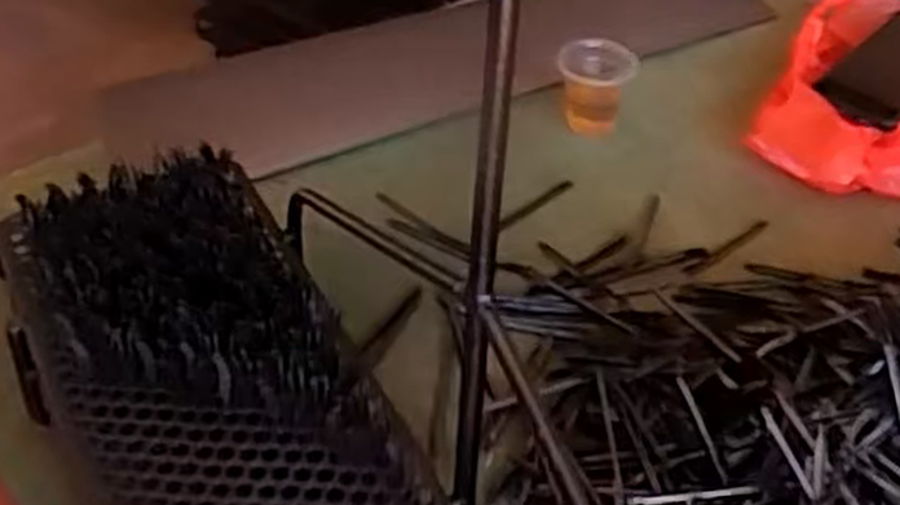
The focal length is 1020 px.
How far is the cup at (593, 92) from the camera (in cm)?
86.1
